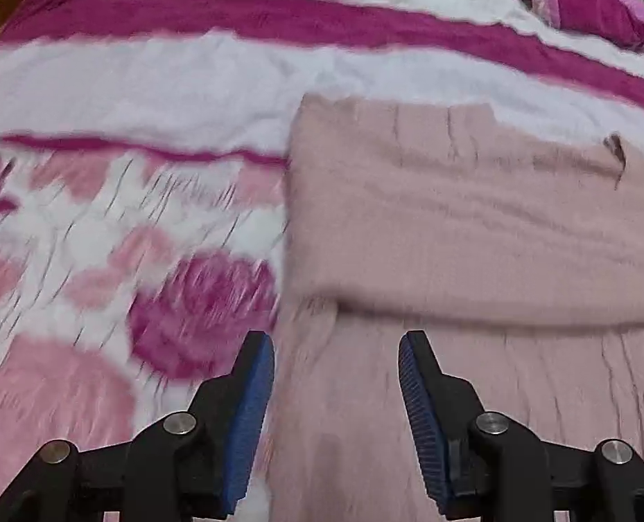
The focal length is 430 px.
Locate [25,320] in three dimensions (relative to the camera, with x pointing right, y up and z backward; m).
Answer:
(-0.164, -0.035, -0.193)

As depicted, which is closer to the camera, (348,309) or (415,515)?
(415,515)

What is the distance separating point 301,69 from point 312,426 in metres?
0.311

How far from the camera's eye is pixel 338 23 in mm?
454

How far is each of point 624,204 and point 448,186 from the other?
0.184m

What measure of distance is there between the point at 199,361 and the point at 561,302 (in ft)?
0.680

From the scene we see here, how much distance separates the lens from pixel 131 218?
0.245m

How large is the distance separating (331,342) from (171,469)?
0.141m

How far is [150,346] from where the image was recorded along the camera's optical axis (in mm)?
196

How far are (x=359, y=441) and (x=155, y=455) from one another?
0.125m

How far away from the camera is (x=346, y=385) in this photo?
192mm

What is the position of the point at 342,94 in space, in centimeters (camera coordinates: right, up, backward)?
(1.7, 13.9, -33.6)

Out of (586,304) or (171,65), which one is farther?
(171,65)

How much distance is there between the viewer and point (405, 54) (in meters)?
0.400

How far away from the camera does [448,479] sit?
6.8 cm

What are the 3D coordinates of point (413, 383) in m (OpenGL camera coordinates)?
(0.023, -0.031, -0.104)

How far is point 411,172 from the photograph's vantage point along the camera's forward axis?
0.945ft

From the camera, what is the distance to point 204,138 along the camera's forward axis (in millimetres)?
292

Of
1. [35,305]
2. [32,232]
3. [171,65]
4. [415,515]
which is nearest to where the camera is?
[415,515]

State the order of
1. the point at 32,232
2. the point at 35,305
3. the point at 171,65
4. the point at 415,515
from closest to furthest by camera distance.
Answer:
the point at 415,515
the point at 35,305
the point at 32,232
the point at 171,65

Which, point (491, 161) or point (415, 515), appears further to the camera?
point (491, 161)

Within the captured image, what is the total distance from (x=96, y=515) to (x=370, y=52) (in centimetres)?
44.3

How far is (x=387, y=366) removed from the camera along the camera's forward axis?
7.87 inches
